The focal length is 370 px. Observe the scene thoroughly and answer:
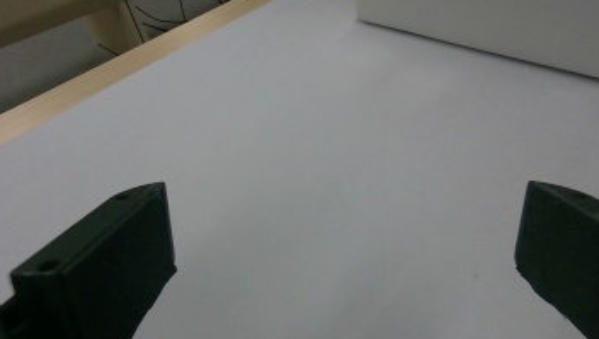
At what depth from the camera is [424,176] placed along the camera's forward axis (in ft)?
0.80

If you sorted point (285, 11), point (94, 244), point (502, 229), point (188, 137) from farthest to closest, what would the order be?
point (285, 11) → point (188, 137) → point (502, 229) → point (94, 244)

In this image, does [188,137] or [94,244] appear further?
[188,137]

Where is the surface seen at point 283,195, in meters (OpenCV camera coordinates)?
(-0.010, 0.017, 0.245)

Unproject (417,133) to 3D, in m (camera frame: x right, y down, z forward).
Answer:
(0.089, -0.027, 0.273)

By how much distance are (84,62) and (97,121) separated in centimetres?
188.5

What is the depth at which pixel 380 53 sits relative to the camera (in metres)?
0.36

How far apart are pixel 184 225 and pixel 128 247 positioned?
0.17 meters

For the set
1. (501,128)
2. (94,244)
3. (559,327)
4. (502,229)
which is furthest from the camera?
(501,128)

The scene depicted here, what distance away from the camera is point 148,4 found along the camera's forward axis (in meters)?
1.95

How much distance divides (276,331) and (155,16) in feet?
7.09

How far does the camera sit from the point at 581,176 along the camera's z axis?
228 mm

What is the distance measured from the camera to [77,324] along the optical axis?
62 millimetres

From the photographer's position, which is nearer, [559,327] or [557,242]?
[557,242]

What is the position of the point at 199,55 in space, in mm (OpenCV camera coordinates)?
(-105, -121, 396)

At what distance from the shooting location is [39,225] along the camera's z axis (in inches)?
9.71

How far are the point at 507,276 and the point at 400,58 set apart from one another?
229 mm

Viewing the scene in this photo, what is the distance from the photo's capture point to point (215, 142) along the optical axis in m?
0.29

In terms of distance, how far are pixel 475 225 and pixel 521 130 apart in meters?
0.10

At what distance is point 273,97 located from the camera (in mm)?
324

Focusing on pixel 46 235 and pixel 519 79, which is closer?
pixel 46 235

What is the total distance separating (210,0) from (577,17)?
188.0 cm

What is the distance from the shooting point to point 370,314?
0.18m
